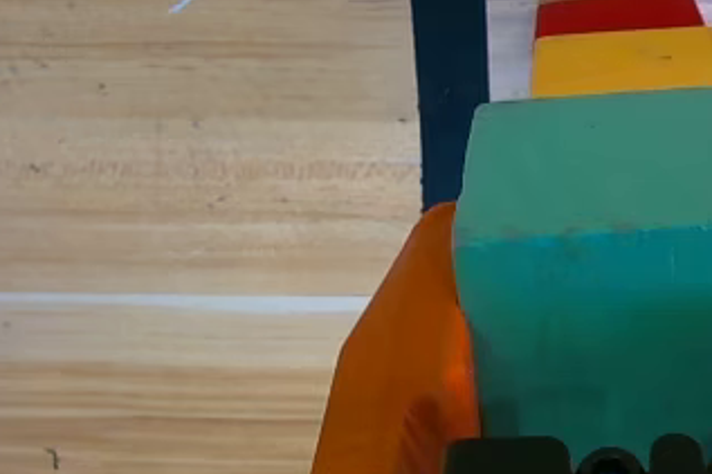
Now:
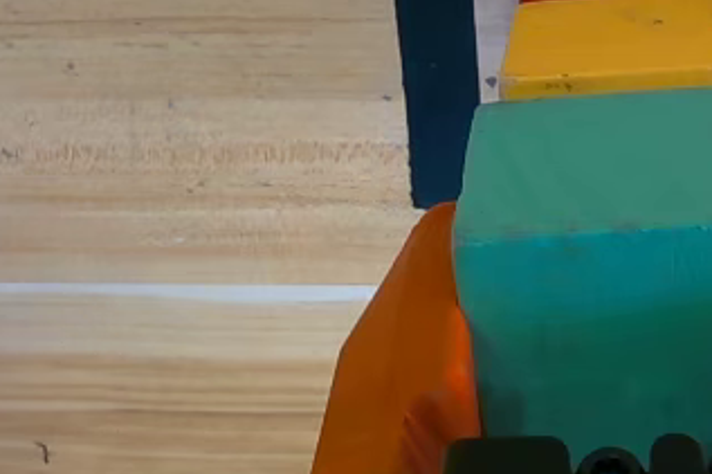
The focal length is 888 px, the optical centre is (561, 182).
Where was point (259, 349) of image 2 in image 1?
[270, 357]
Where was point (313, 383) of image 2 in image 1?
[320, 391]
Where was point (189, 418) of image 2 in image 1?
[199, 425]
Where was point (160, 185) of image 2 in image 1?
[182, 200]
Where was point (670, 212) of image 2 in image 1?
moved
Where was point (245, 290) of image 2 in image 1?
[259, 301]
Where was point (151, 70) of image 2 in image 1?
[179, 91]
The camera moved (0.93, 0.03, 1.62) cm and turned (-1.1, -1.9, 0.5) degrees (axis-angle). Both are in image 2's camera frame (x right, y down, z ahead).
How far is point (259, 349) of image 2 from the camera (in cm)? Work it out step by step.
Same point in image 1: (270, 357)
Lens distortion: small
Corrected for the turn = (270, 357) rotated by (1.1, 1.9, -0.5) degrees = (305, 340)
Shift in x = 305 - 259 = 46 px
Pixels from centre = 305 - 561 = -256 px
Depth = (focal length × move right - pixels from centre × move ahead) / shift = (888 × 0.93 - (-256) × 1.62) / 46 = (825.84 - (-414.72)) / 46 = 1240.56 / 46 = 27.0 cm
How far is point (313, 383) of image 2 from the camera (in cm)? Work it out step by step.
Same point in image 1: (320, 391)
Lens distortion: small
Corrected for the turn = (320, 391) rotated by (1.1, 1.9, -0.5) degrees = (354, 373)
Shift in x = 354 - 313 = 41 px
Pixels from centre = 354 - 561 = -207 px
Depth = (focal length × move right - pixels from centre × move ahead) / shift = (888 × 0.93 - (-207) × 1.62) / 41 = (825.84 - (-335.34)) / 41 = 1161.18 / 41 = 28.3 cm
